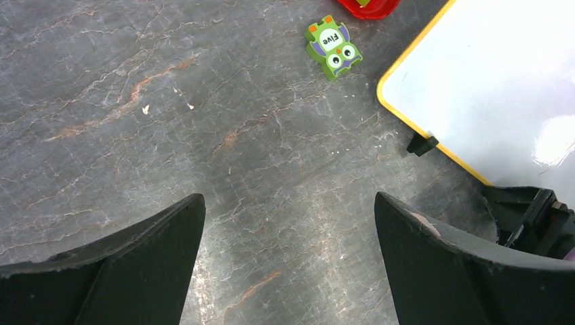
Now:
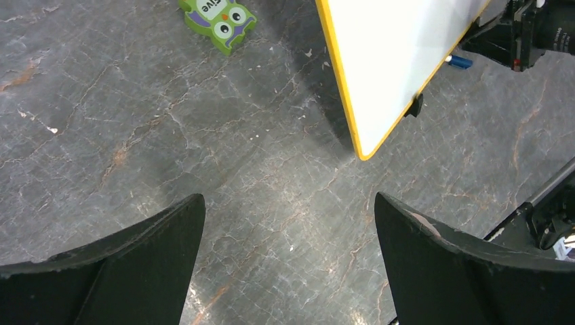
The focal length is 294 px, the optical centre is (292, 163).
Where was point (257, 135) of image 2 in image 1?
[338, 151]
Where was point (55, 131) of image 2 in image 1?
[191, 108]
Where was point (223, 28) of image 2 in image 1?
[335, 59]
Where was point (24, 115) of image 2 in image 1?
[175, 91]
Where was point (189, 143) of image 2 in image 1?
[283, 143]
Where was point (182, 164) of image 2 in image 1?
[274, 158]
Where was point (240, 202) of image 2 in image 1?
[310, 203]
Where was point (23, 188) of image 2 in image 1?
[159, 144]
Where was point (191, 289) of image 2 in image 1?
[251, 266]
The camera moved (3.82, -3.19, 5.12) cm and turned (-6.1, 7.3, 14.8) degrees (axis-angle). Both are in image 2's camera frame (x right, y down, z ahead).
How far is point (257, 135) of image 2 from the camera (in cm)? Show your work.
In image 1: (338, 151)
Lens distortion: small
Without the rotation = (338, 151) rotated by (6.1, -7.3, -14.8) degrees = (292, 113)
Shift in x = 292 - 257 = 35 px
Pixels from centre = 292 - 292 = 0 px
Depth = (focal length * move right - pixels from centre * move ahead) / shift = (294 * 3.82 - 0 * 5.12) / 35 = (1123.08 - 0) / 35 = 1123.08 / 35 = 32.1 cm
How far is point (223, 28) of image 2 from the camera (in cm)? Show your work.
In image 1: (335, 59)
Lens distortion: small
Without the rotation = (335, 59) rotated by (6.1, -7.3, -14.8) degrees = (266, 20)
Shift in x = 266 - 223 = 43 px
Pixels from centre = 266 - 292 = -26 px
Depth = (focal length * move right - pixels from centre * move ahead) / shift = (294 * 3.82 - (-26) * 5.12) / 43 = (1123.08 - (-133.12)) / 43 = 1256.2 / 43 = 29.2 cm
